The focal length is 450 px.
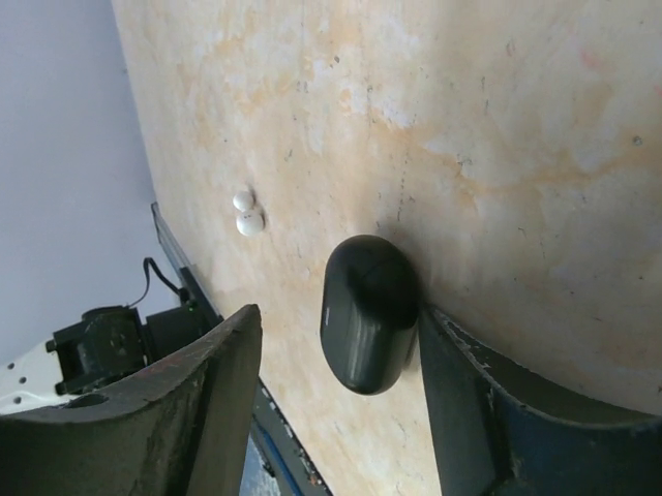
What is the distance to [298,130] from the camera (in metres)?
0.202

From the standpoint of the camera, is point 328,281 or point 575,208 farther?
point 328,281

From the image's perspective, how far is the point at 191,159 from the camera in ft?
1.345

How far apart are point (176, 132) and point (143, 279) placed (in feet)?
1.502

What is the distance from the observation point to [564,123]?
0.090 m

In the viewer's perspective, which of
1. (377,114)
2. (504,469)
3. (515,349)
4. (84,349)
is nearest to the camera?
(504,469)

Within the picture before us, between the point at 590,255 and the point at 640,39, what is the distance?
42 millimetres

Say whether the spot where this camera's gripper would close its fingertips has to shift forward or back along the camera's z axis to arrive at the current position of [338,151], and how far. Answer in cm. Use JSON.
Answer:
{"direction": "forward", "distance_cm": 2.6}

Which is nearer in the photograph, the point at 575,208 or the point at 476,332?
the point at 575,208

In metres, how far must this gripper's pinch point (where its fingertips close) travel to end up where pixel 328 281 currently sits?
0.014

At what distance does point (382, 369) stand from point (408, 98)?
89 mm

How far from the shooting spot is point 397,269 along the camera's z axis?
0.144 metres

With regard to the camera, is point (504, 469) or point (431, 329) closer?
point (504, 469)

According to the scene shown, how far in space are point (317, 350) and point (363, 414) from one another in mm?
48

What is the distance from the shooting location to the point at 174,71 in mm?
383

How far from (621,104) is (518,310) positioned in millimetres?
55

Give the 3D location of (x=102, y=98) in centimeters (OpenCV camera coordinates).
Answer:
(-33.3, -21.9, 66.8)

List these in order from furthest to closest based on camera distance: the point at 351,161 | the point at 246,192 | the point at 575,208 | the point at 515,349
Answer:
the point at 246,192
the point at 351,161
the point at 515,349
the point at 575,208

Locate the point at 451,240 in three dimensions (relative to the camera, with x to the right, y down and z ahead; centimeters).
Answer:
(3.5, -0.2, 13.0)

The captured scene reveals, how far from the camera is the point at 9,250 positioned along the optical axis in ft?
2.274

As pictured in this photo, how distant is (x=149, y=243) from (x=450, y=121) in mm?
766

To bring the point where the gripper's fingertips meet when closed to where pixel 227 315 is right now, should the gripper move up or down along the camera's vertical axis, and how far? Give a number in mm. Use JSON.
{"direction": "down", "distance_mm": 48}

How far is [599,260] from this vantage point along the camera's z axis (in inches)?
3.56

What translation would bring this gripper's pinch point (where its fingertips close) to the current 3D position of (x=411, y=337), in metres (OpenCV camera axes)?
(0.024, 0.009, 0.003)

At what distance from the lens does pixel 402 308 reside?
14.3cm

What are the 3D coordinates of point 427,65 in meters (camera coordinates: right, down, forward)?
(0.026, -0.049, 0.120)

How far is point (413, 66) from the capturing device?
0.125 meters
